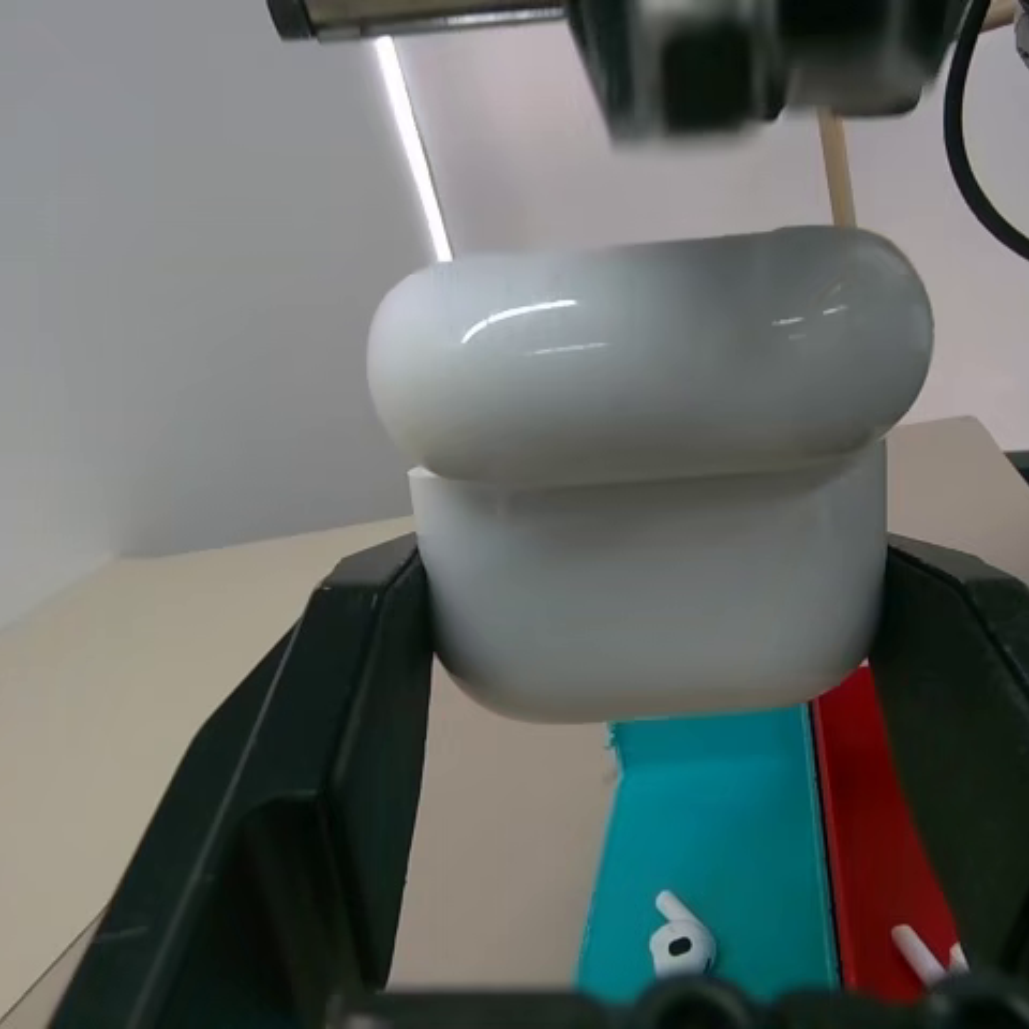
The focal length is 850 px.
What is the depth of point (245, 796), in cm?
6.0
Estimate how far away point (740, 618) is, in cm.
8.4
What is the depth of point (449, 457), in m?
0.075
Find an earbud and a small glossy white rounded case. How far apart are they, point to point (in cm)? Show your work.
Earbud: pixel (682, 944), depth ≈ 22.1 cm
Small glossy white rounded case: pixel (639, 429), depth ≈ 7.1 cm
Difference across the image ≈ 12.2 cm
Depth difference = 22.1 − 7.1 = 15.0 cm
Distance = √(difference across the image² + depth difference²) = √(12.2² + 15.0²) = 19.3 cm
